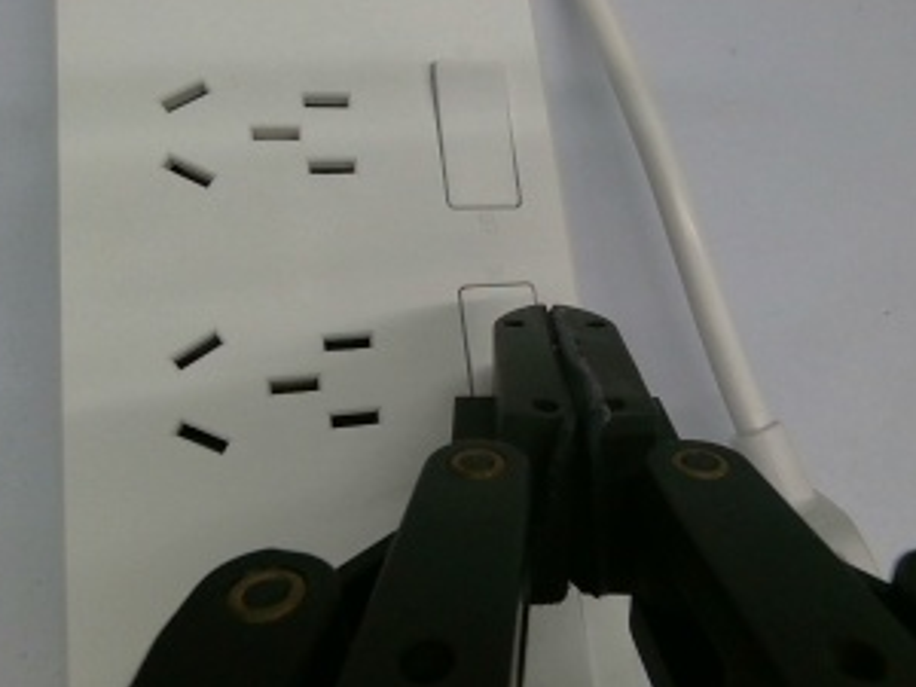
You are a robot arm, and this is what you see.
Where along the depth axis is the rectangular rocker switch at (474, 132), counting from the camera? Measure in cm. I'd estimate 12.3 cm.
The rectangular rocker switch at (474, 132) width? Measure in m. 0.013 m
